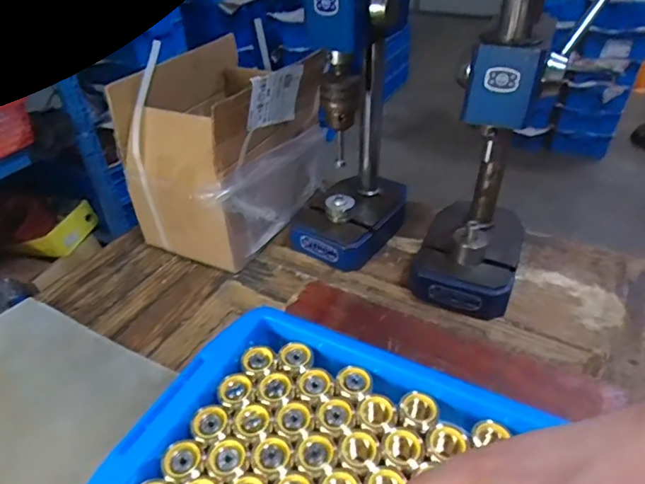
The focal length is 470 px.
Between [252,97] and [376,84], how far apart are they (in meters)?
0.17

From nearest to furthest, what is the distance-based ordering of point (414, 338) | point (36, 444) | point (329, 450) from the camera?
point (329, 450), point (36, 444), point (414, 338)

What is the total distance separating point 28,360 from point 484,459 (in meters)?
0.53

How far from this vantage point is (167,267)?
676 mm

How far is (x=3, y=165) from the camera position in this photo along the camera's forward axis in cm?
102.5

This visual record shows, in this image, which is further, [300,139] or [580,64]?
[580,64]

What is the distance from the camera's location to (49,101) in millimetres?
1060

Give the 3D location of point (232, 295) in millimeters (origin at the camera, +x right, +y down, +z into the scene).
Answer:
(-122, 72, 631)

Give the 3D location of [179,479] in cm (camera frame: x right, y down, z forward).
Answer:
(-10.2, 16.9, 33.3)

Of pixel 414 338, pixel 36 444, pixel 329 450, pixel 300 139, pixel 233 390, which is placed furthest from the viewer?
pixel 300 139

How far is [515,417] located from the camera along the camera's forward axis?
349 millimetres

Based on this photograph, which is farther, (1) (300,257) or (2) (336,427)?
(1) (300,257)

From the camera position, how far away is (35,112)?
103.2cm

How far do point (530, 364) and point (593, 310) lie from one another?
152 millimetres

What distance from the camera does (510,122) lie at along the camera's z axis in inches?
18.45

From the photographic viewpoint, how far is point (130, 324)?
584 millimetres

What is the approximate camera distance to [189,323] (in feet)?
1.96

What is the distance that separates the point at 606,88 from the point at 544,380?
1633 mm

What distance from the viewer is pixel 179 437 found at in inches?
14.08

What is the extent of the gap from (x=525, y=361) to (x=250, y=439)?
0.32 m

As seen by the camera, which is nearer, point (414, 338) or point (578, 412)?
point (578, 412)

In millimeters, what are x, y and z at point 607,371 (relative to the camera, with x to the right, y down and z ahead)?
(317, 145, 521)
